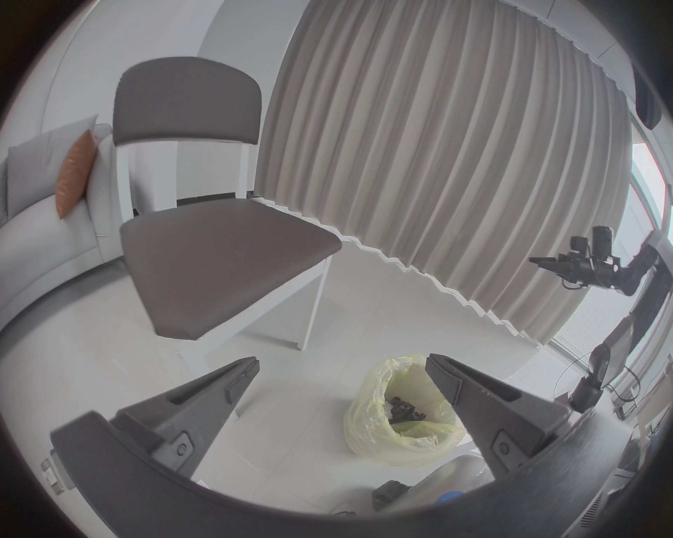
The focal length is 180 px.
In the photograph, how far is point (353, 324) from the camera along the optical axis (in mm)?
820

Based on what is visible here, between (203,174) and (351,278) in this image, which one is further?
(203,174)

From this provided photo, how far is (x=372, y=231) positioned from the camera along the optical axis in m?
1.504

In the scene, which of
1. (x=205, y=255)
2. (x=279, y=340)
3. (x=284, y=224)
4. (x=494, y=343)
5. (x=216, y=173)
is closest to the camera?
(x=205, y=255)

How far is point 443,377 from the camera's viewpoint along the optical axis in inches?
2.91

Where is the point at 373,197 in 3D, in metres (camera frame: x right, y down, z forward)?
(0.307, -0.596, 1.411)

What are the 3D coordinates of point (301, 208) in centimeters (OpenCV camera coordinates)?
(-34.7, -62.1, 176.1)

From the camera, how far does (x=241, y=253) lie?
26.6 cm

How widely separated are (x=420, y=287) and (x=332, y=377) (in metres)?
0.995

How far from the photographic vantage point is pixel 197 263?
215 millimetres

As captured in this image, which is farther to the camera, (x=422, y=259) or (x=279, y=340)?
(x=422, y=259)

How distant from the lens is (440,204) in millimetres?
1182

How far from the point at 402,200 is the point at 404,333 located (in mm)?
996

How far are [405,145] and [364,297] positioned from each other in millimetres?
1141

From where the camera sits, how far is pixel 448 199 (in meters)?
1.164

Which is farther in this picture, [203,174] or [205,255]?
[203,174]

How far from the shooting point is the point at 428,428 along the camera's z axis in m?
0.295

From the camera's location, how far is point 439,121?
938 mm

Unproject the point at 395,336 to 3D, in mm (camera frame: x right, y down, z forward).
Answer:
(283, 317, 818)

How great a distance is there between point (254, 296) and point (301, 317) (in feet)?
1.895

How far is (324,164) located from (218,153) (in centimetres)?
99.7

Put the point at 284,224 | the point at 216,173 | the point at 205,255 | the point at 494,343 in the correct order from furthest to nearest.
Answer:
the point at 216,173, the point at 494,343, the point at 284,224, the point at 205,255

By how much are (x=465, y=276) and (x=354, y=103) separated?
169.3cm
